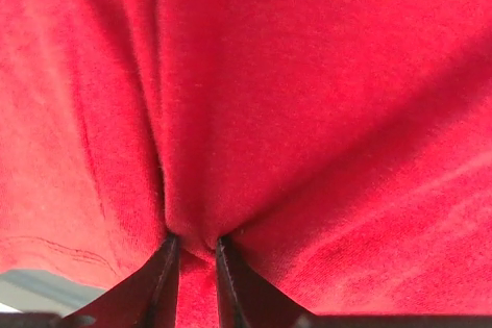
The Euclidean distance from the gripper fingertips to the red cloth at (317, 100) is 2.8 inches.
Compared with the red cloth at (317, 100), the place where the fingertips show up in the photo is lower.
